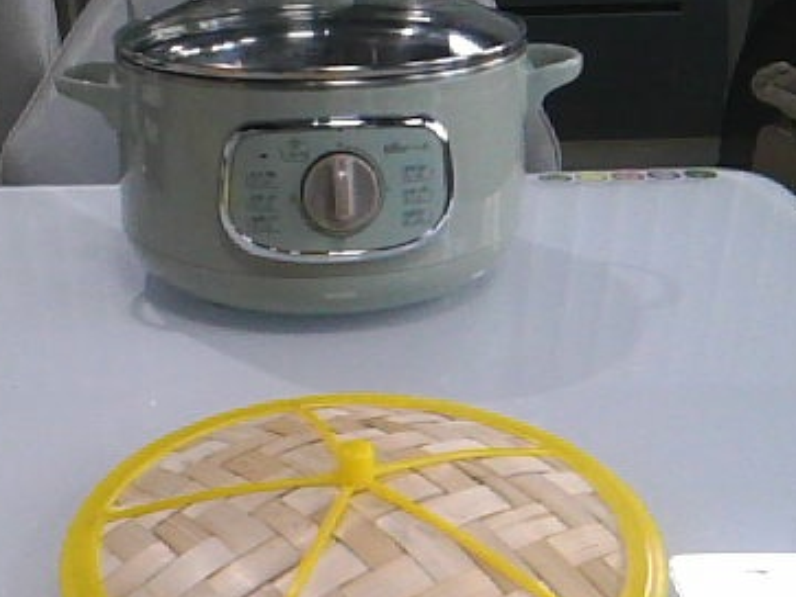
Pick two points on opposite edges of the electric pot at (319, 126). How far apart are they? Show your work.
Real span ≈ 25.9 cm
Edge pixels: (122, 28), (502, 238)
Span in pixels = √((502 − 122)² + (238 − 28)²) = 434 px
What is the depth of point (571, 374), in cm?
55.6
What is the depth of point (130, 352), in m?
0.593
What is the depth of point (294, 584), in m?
0.352
